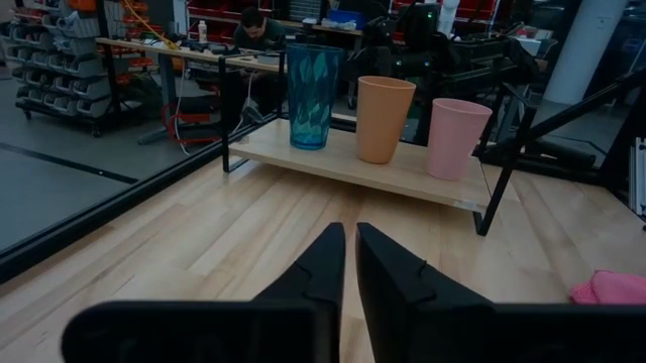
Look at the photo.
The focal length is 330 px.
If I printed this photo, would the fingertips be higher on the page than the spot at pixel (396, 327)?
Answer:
Yes.
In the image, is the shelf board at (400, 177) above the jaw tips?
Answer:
Yes.
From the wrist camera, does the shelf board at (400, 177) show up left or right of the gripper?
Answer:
Right.
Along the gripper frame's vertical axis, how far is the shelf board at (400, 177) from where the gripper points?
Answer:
Down: 0.100 meters.
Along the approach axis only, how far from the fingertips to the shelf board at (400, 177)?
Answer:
0.361 meters.
